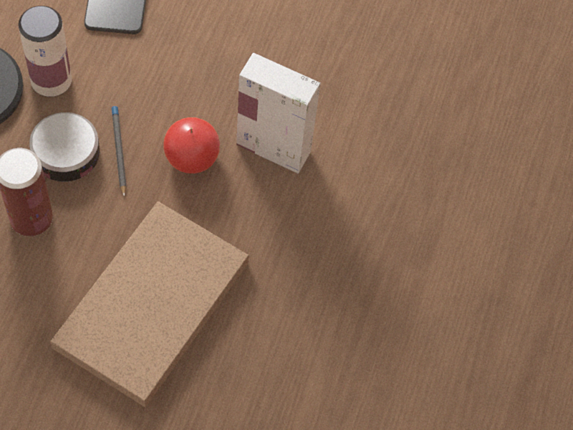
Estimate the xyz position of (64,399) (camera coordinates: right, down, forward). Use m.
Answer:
(-0.257, 0.214, 1.530)

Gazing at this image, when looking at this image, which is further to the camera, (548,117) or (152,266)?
(548,117)

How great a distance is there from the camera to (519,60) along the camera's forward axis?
1.775 meters

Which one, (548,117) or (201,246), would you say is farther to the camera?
(548,117)

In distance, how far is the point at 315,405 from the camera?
5.061 feet

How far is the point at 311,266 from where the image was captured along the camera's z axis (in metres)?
1.622

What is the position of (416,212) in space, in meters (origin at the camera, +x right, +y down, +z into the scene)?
(0.164, -0.003, 1.663)

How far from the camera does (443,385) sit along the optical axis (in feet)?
5.124

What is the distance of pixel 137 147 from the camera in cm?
168.4

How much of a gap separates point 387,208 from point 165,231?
0.281 m

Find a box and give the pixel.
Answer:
(150, 303)

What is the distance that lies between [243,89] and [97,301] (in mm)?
304

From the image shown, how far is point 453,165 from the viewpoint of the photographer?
1696mm

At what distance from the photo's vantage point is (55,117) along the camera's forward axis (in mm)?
1657

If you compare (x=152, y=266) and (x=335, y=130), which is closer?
(x=152, y=266)

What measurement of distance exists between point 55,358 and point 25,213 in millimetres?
174

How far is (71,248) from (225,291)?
0.198 metres

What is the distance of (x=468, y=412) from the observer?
1549 mm
